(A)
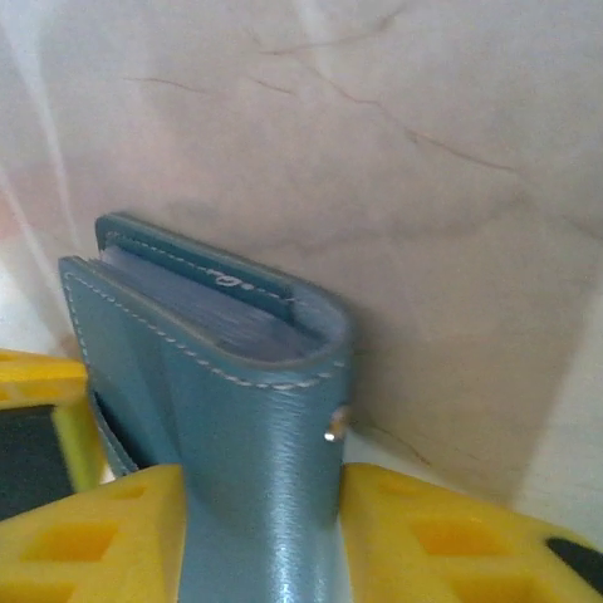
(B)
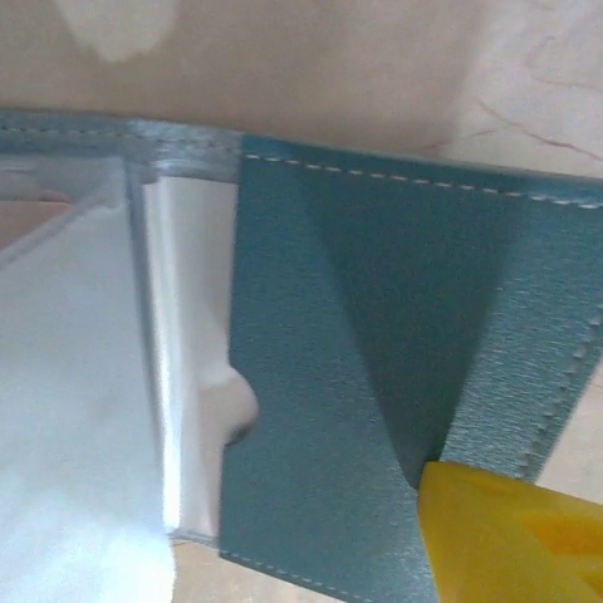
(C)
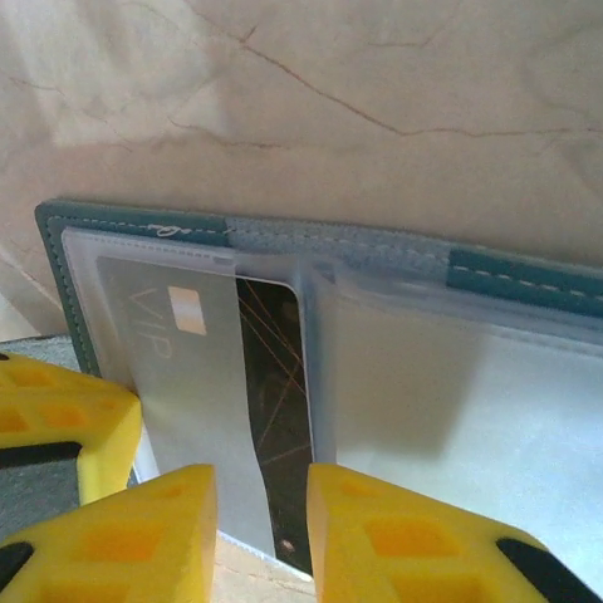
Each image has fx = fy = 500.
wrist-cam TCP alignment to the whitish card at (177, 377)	0.8 inches to the left / 0.1 inches up
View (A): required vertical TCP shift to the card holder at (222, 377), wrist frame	1.2 inches up
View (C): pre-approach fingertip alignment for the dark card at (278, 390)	0.1 inches to the right / 0.4 inches up
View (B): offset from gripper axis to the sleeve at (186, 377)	0.6 inches to the left / 0.6 inches up
